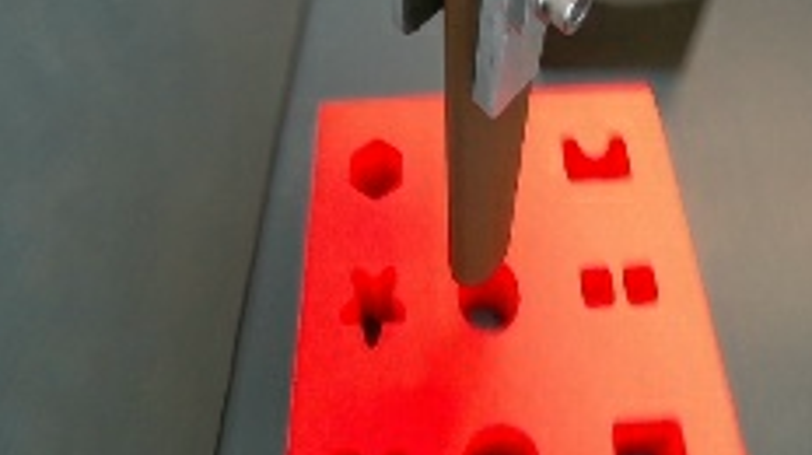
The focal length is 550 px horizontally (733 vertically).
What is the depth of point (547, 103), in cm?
37.3
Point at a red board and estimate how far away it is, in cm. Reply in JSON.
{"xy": [708, 330], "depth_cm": 29.8}
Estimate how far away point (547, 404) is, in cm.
28.4
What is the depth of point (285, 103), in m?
0.448
